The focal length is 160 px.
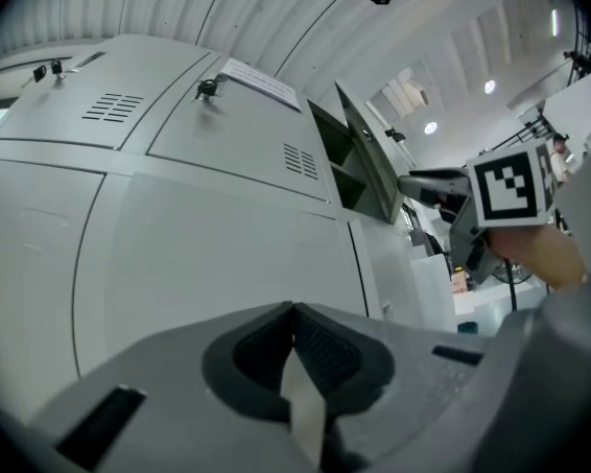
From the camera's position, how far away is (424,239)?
1581mm

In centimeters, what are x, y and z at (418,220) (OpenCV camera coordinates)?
(375.5, -42.4, 408.8)

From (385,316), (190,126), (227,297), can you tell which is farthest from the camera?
(385,316)

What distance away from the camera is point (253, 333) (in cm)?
6.9

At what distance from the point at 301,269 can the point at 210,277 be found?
9.4cm

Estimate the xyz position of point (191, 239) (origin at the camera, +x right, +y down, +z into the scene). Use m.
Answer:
(-0.087, 0.004, 0.119)

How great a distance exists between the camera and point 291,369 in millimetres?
127

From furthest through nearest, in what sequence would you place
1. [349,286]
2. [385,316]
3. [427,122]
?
[427,122] > [385,316] > [349,286]

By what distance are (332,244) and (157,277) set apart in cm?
20.1

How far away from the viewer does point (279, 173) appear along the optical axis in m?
0.21

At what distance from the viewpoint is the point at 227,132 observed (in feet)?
0.58

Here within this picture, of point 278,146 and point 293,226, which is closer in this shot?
point 293,226

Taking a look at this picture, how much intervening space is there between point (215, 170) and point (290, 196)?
98mm

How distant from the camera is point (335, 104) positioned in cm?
109.4

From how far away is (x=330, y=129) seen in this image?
521 mm

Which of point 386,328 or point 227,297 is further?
point 227,297

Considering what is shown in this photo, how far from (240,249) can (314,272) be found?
90 millimetres

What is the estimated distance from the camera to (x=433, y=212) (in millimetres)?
4176

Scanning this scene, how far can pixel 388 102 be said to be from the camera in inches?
117.06

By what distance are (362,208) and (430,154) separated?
592.8 centimetres

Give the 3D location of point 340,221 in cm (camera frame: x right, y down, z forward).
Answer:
(7.5, -2.4, 25.2)

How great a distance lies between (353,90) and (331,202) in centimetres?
142.8

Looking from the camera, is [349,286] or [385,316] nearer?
[349,286]
